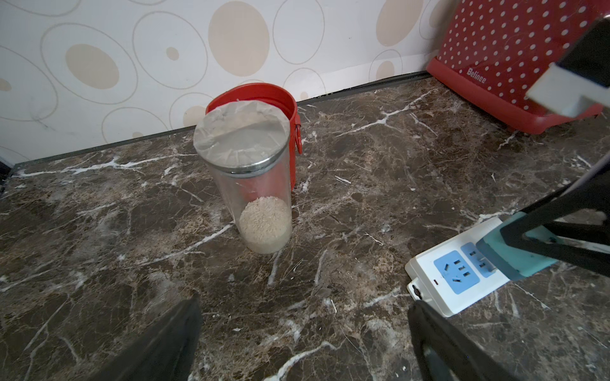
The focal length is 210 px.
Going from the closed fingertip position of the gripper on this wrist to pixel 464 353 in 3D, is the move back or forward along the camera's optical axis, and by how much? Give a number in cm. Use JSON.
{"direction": "back", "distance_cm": 3.1}

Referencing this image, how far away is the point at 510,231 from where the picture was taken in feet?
0.611

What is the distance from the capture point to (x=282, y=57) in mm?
420

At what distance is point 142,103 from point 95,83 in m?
0.060

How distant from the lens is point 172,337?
76mm

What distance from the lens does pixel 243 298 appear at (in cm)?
23.5

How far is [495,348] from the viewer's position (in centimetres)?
21.3

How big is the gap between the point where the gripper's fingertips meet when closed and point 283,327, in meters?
0.152

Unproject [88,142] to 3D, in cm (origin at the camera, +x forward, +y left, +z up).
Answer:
(38.1, 38.2, 8.0)

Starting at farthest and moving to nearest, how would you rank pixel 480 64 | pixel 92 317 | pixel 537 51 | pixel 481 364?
pixel 480 64, pixel 537 51, pixel 92 317, pixel 481 364

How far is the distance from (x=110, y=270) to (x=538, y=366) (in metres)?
0.461

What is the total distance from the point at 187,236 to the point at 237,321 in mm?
120

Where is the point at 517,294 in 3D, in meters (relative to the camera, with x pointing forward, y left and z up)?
(0.241, -0.242, -0.111)

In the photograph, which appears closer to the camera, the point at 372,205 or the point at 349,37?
the point at 372,205

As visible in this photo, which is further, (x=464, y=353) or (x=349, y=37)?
(x=349, y=37)

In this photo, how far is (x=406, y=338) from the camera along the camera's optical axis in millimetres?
217

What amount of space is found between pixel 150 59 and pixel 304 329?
1.407 feet

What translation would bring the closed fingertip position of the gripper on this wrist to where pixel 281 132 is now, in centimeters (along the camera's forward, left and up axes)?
(6.0, 1.5, 9.0)

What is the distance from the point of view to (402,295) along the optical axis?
239mm

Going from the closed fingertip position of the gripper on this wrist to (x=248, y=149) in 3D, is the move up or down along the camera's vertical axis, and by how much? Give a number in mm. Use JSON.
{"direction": "up", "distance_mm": 77}

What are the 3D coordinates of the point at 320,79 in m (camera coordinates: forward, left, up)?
(0.476, -0.039, 0.231)

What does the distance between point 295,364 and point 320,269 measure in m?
0.089

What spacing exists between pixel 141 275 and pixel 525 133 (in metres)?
0.646

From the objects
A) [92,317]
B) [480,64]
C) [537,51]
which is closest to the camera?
[92,317]

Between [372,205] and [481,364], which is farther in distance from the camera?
[372,205]

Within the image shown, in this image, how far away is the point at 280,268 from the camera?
10.00 inches

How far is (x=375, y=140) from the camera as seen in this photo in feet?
1.243
